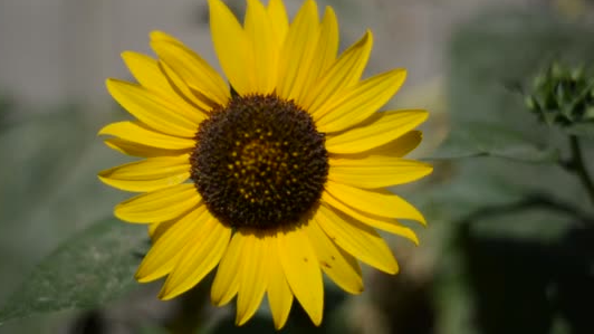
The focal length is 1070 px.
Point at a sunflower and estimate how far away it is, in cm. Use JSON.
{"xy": [265, 160], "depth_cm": 33.0}
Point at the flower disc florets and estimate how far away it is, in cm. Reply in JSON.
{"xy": [259, 162], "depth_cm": 33.0}
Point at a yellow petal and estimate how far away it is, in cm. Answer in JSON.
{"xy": [376, 171], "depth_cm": 31.6}
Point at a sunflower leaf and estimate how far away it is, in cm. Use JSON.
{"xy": [80, 273], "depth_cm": 33.6}
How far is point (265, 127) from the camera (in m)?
0.330
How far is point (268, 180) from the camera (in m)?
0.330
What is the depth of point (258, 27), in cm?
31.7
